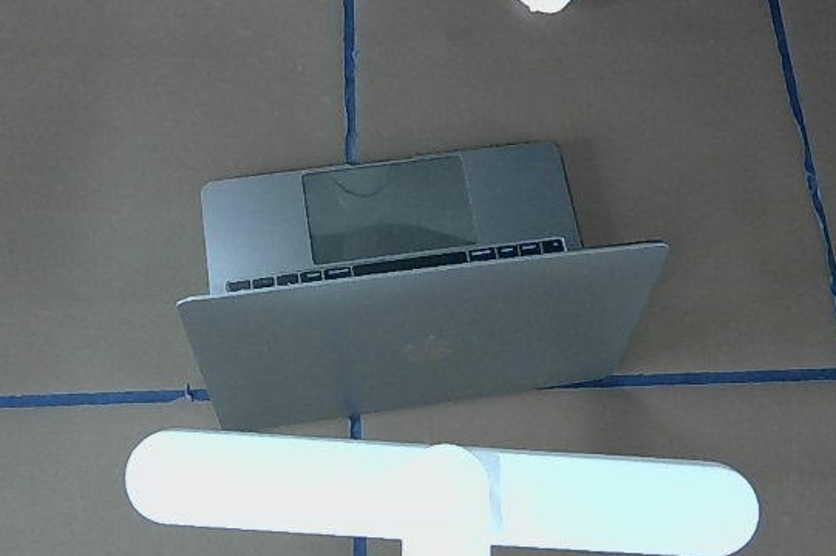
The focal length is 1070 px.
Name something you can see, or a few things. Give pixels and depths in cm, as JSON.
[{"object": "grey laptop", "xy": [359, 291], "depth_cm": 65.2}]
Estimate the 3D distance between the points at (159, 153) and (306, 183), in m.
0.132
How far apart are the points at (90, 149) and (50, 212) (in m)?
0.068
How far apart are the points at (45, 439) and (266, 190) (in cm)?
26.1
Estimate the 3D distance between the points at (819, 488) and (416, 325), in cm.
35.5
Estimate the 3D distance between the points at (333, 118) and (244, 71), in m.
0.095
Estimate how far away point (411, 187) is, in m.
0.897
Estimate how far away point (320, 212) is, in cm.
88.6
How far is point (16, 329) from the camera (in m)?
0.845
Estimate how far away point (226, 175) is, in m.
0.907
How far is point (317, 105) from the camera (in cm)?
93.5
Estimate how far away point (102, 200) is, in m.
0.892
